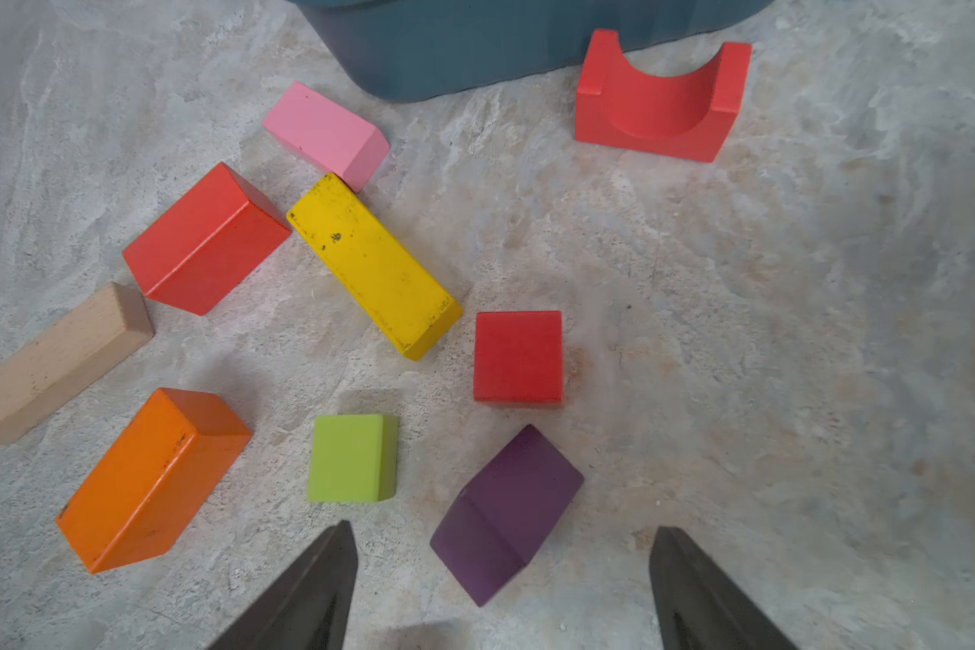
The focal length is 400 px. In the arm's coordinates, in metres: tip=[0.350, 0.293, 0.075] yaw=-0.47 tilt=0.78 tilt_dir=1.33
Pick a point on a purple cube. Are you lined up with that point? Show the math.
Purple cube: at (470, 548)
Where the gripper would land if lowered vertically: (533, 509)
Error right in the picture ≈ -0.021 m
Error up in the picture ≈ -0.012 m
Picture right, in the arm's axes = (cos(yaw), sin(yaw)) = (cos(-0.47), sin(-0.47)) = (0.892, -0.453)
Picture up, in the arm's axes = (-sin(yaw), cos(yaw)) = (0.453, 0.892)
Move = error right * picture right + error up * picture up = -0.021 * (0.892, -0.453) + (-0.012) * (0.453, 0.892) = (-0.024, -0.001) m
New position = tip + move = (0.350, 0.293) + (-0.024, -0.001) = (0.326, 0.292) m
Length of the move = sqrt((-0.024)^2 + (-0.001)^2) = 0.024 m
Lined up (within 0.02 m)? 0.024 >= 0.02, so no
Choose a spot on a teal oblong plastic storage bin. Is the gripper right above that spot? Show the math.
Teal oblong plastic storage bin: at (481, 14)
Where the gripper would land if lowered vertically: (533, 509)
Error right in the picture ≈ -0.015 m
Error up in the picture ≈ 0.174 m
Picture right, in the arm's axes = (cos(yaw), sin(yaw)) = (cos(-0.47), sin(-0.47)) = (0.892, -0.453)
Picture up, in the arm's axes = (-sin(yaw), cos(yaw)) = (0.453, 0.892)
Move = error right * picture right + error up * picture up = -0.015 * (0.892, -0.453) + 0.174 * (0.453, 0.892) = (0.065, 0.162) m
New position = tip + move = (0.350, 0.293) + (0.065, 0.162) = (0.415, 0.455) m
Length of the move = sqrt(0.065^2 + 0.162^2) = 0.175 m
Lined up (within 0.02 m)? 0.175 >= 0.02, so no
